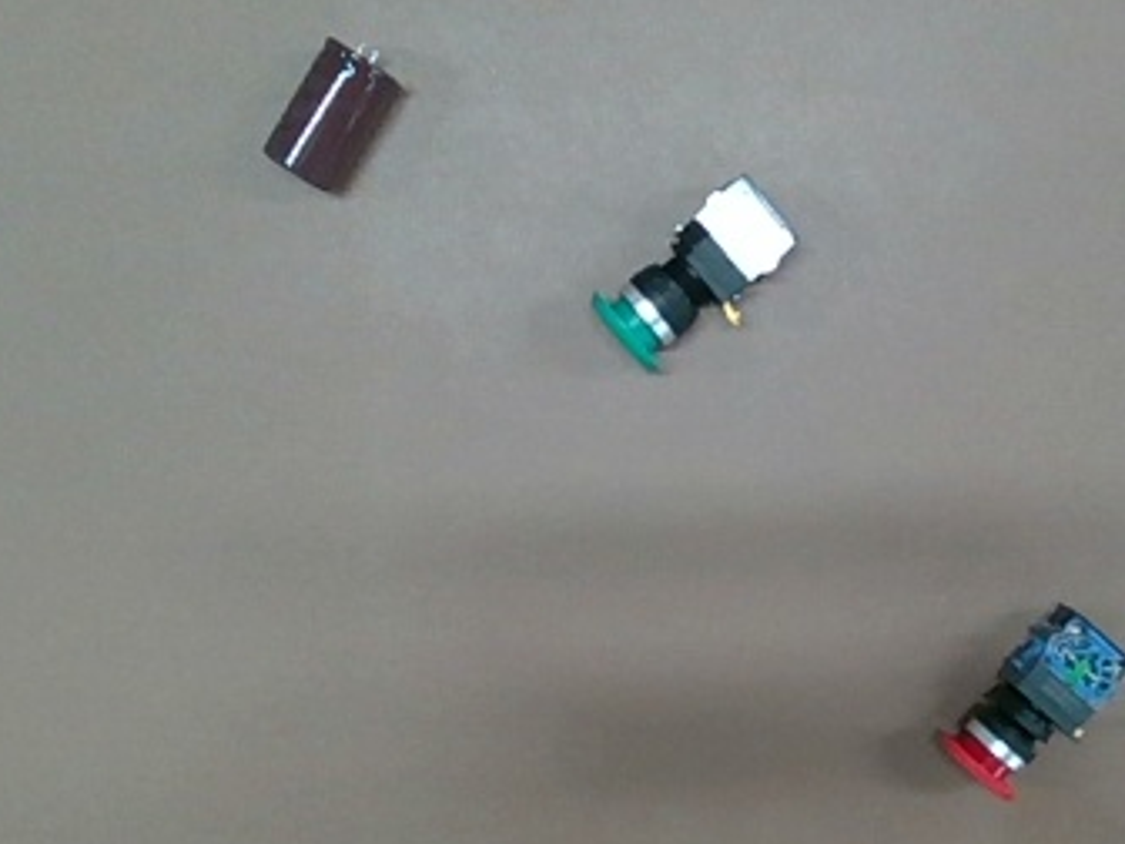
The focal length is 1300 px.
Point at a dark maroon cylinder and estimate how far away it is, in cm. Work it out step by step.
Location: (333, 122)
Endpoints: (301, 174), (373, 54)
Span in the image = √((373 − 301)² + (174 − 54)²) = 140 px
Actual span ≈ 5.3 cm
Distance = focal length × actual span / span in the image = 1300 × 5.3 / 140 = 49.2 cm
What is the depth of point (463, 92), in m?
0.510
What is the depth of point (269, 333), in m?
0.524
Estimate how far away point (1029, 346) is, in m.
0.528
